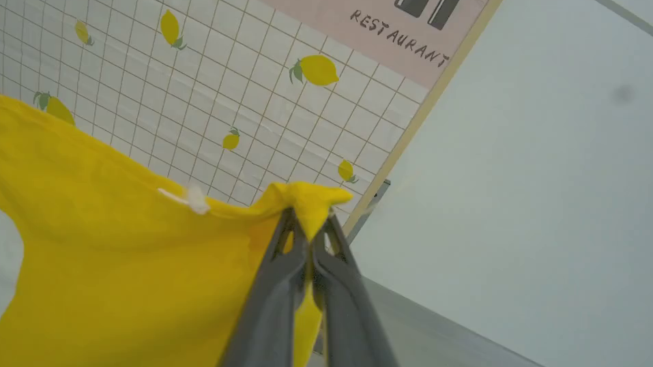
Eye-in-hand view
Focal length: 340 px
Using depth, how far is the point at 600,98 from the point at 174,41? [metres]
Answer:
0.851
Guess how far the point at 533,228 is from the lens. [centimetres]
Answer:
85.5
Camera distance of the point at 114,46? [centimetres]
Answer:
61.9
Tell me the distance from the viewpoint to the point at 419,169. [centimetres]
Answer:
82.7
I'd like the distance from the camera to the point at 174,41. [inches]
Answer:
23.7
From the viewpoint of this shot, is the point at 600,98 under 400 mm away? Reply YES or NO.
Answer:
NO.
